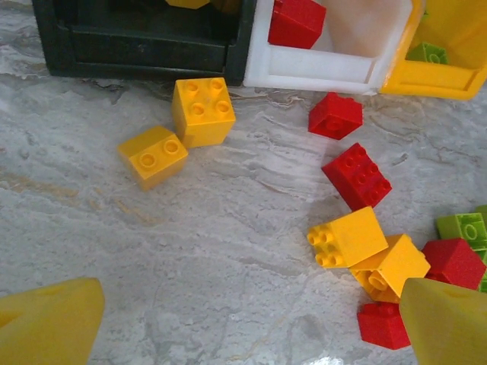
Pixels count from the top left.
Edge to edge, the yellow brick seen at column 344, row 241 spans 3.1 centimetres.
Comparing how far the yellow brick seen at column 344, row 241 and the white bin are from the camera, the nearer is the yellow brick.
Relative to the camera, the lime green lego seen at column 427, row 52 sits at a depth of 30.4 centimetres.
